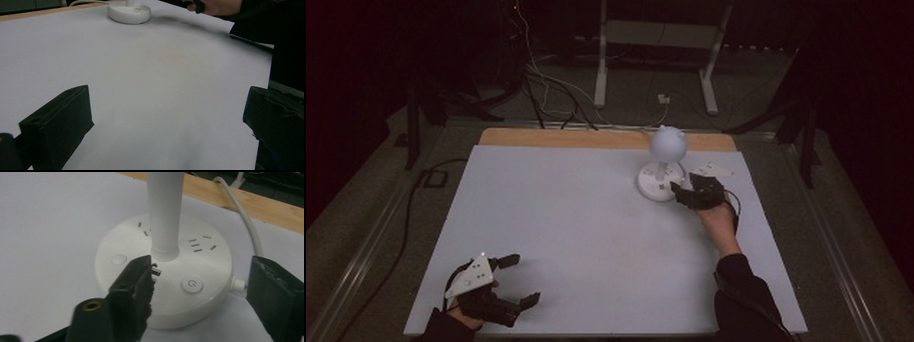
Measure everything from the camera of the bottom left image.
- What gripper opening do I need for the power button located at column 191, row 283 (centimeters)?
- 1.5 centimeters.
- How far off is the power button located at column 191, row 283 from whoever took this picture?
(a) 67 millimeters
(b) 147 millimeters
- b
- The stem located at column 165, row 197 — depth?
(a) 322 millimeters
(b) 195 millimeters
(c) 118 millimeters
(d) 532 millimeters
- c
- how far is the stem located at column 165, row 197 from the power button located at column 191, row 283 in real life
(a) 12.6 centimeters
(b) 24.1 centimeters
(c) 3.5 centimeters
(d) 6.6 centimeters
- d
